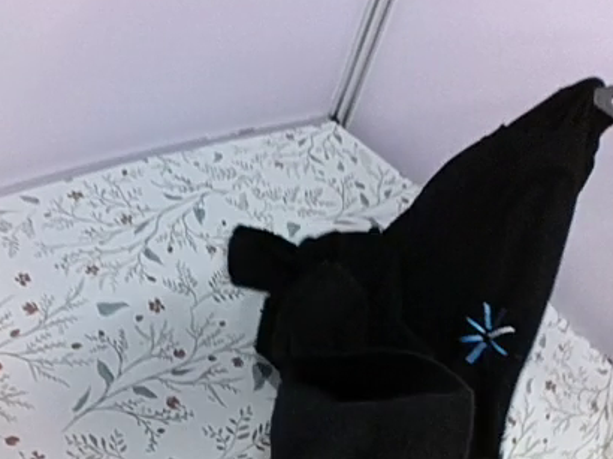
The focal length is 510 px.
camera-to-pixel x=271, y=192 distance	69 centimeters
pixel x=207, y=225 depth value	60 centimeters
pixel x=74, y=364 vs pixel x=314, y=180 nearer	pixel x=74, y=364
d(pixel x=207, y=225, pixel x=449, y=81)	46 centimeters
pixel x=284, y=247 range from camera	59 centimeters
pixel x=407, y=27 ↔ pixel x=271, y=192 distance	39 centimeters
depth of pixel x=407, y=27	82 centimeters
